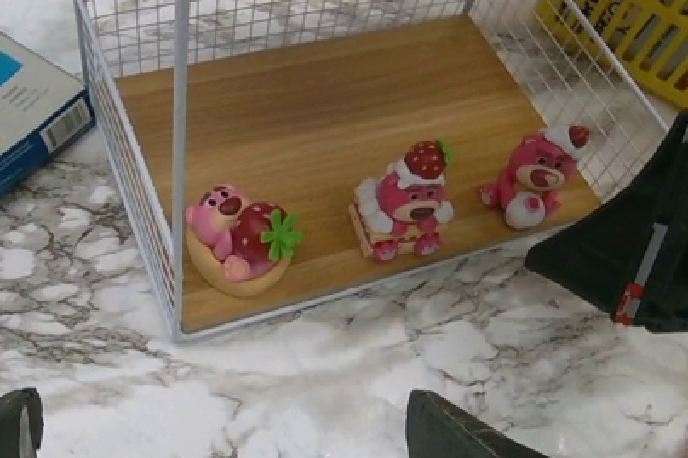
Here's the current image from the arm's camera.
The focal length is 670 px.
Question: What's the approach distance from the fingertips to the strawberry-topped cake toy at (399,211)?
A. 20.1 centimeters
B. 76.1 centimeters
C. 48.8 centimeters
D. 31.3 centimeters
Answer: A.

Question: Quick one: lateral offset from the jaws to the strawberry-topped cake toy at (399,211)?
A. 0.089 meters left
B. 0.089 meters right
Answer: B.

